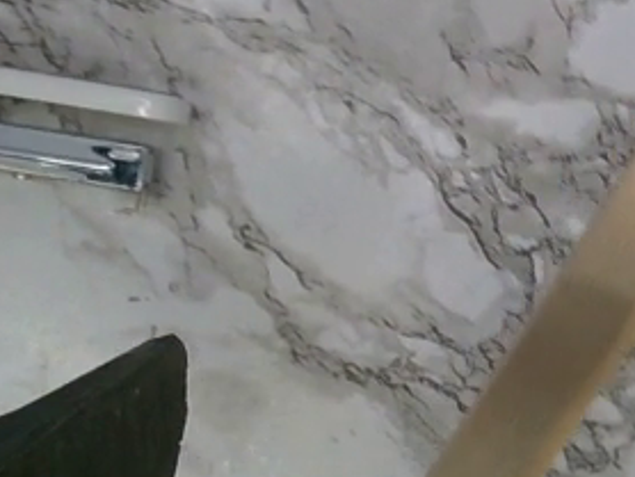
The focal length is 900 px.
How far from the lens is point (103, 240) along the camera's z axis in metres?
0.318

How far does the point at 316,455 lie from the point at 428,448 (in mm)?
40

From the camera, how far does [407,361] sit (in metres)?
0.315

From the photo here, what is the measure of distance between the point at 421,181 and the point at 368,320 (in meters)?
0.052

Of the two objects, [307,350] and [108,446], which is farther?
[307,350]

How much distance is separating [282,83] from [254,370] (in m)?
0.099

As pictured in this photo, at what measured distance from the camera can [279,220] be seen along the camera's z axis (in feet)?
1.030

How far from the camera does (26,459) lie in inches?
4.06

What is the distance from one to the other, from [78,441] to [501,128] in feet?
0.728

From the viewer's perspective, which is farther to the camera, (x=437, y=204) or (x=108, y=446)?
(x=437, y=204)

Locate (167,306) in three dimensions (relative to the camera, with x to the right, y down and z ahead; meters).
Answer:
(-0.050, 0.023, 0.319)

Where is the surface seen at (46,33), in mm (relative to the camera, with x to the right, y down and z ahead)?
(-87, -67, 313)

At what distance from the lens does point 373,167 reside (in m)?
0.311

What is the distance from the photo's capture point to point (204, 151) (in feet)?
1.029

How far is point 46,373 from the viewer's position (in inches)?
12.70

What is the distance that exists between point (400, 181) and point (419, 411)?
82 millimetres

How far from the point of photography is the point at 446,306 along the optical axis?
31.3 centimetres

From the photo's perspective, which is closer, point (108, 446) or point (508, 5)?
point (108, 446)

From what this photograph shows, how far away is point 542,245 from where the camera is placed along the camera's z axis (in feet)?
1.015

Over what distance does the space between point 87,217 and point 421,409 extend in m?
0.131

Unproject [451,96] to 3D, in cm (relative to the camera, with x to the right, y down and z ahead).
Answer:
(4.6, -4.9, 30.7)
